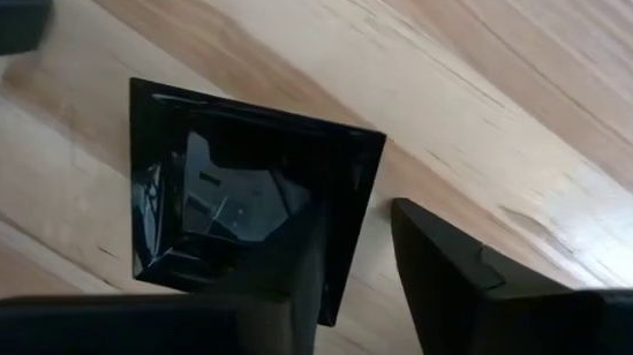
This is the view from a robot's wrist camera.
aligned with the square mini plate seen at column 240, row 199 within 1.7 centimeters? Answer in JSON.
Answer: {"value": false}
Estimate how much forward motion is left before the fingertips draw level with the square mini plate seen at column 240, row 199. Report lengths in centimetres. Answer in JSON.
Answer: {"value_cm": 0.7}
